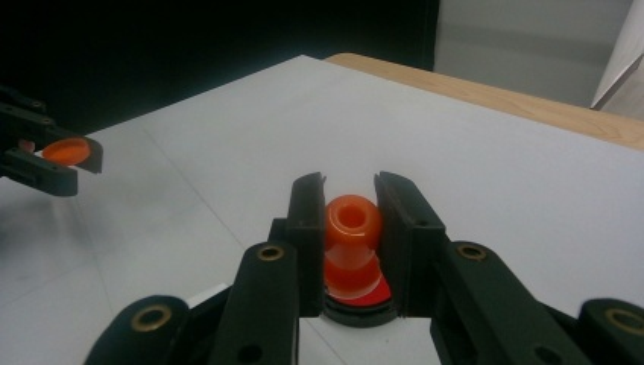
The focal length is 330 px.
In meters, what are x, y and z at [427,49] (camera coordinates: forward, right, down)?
(1.567, 0.506, -0.631)

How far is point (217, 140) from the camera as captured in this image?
0.378 meters

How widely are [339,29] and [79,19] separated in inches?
27.75

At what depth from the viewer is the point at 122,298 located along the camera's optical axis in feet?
0.732

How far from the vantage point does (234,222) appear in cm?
26.8

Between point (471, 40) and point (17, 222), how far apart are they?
5.538 ft

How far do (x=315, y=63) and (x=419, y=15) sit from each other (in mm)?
1070

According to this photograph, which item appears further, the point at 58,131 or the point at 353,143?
the point at 353,143

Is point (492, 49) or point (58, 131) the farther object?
point (492, 49)

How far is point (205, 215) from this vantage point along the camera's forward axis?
28.0 cm

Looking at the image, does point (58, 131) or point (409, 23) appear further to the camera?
point (409, 23)

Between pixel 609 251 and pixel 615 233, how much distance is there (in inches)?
0.75

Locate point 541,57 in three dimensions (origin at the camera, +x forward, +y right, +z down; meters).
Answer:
(1.363, 0.916, -0.520)

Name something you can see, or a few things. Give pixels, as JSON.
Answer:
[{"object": "small translucent orange bottle", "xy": [351, 244]}]

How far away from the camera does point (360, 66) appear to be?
0.554m

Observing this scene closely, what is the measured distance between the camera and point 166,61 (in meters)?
0.602

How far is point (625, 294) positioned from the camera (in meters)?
0.183

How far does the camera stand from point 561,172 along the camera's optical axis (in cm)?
26.7
